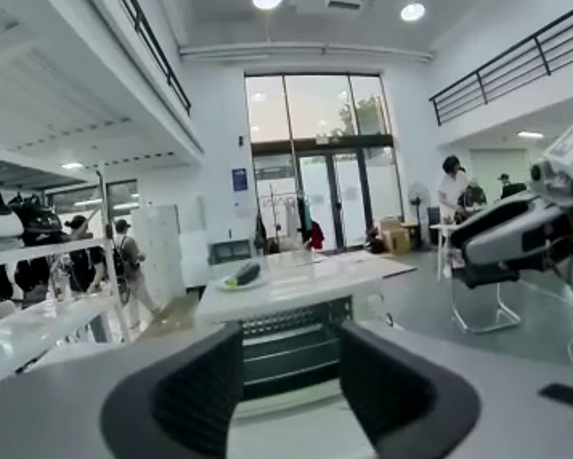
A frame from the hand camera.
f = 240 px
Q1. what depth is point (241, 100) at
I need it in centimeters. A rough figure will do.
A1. 464

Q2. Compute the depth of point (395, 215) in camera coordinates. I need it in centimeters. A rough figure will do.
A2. 561

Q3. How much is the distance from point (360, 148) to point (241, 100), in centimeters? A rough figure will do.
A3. 294

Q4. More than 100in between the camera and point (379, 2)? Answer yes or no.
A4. Yes

